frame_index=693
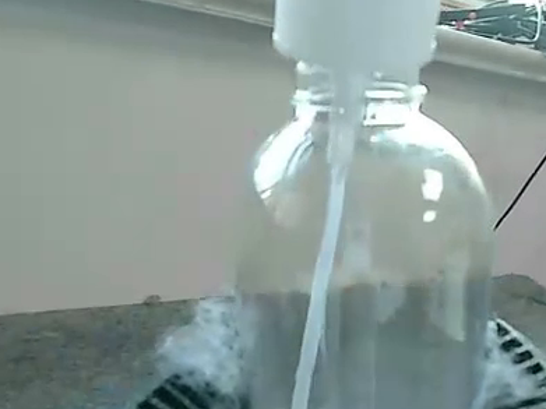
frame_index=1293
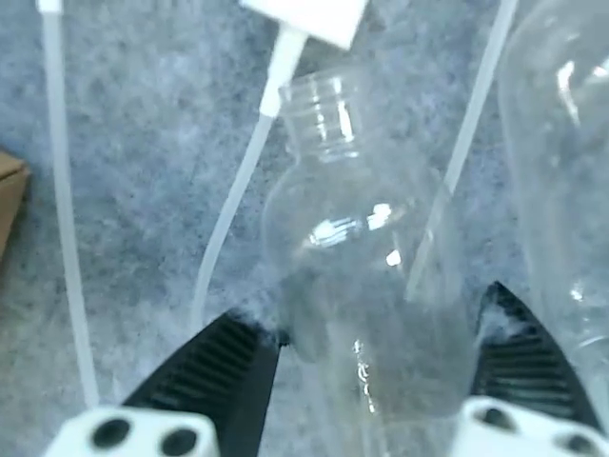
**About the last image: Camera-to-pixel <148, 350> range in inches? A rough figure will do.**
Pixel <148, 350> is at a depth of 5 inches.

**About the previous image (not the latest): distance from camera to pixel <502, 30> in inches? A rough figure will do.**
Pixel <502, 30> lies at roughly 26 inches from the camera.

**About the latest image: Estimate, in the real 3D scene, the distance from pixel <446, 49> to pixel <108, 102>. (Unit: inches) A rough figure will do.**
The vector from pixel <446, 49> to pixel <108, 102> has a length of 3 inches.

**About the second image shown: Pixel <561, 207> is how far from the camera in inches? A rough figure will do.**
In camera coordinates, pixel <561, 207> has a depth of 4 inches.

